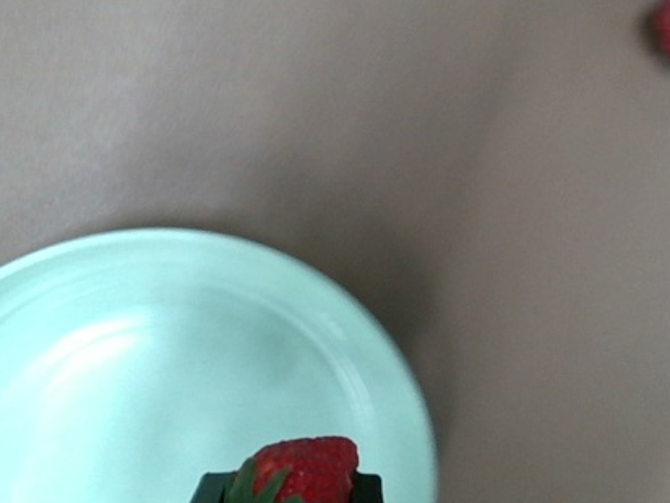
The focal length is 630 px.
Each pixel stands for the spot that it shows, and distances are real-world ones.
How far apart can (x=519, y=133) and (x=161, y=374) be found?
165 mm

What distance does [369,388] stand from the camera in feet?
0.768

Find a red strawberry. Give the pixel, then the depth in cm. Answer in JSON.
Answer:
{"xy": [310, 481], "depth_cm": 13.8}

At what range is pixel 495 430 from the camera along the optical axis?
10.33 inches

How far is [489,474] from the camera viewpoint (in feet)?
0.868

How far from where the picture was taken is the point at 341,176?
0.237 m

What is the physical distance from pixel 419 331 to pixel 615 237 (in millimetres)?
91

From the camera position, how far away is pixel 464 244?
9.80 inches

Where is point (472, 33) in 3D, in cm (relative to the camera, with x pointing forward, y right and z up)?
(23.9, 5.2, 8.2)

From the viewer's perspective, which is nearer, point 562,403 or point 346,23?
point 346,23

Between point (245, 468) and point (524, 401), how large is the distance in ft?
0.511

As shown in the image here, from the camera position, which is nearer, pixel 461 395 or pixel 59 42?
pixel 59 42

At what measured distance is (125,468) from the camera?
231 mm

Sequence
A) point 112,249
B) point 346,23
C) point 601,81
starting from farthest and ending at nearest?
point 601,81
point 346,23
point 112,249

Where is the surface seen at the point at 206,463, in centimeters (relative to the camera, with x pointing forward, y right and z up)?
(23.6, -4.9, -8.1)

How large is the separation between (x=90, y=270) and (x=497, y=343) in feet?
0.522

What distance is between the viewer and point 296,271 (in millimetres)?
216

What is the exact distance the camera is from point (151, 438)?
0.231 metres
